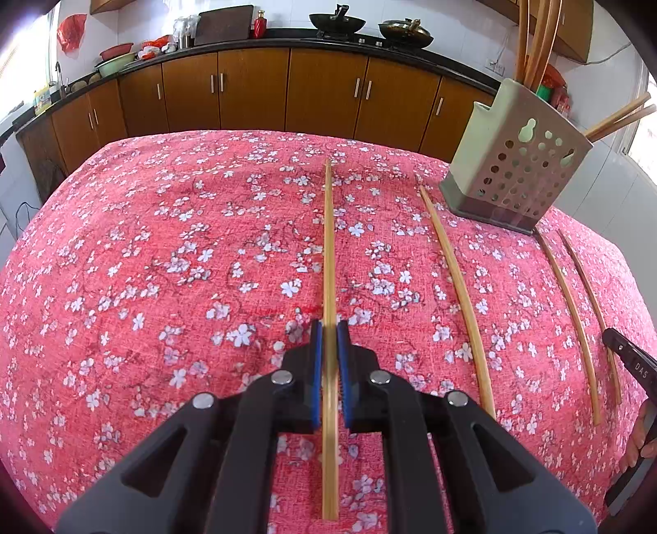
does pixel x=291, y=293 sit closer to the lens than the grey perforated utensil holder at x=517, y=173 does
Yes.
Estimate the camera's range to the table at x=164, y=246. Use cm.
14.8cm.
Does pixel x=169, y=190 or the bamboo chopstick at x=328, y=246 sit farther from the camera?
Pixel x=169, y=190.
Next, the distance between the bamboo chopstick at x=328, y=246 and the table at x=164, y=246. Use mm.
115mm.
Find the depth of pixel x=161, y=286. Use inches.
5.1in.
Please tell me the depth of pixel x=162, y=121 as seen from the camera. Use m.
1.104m.
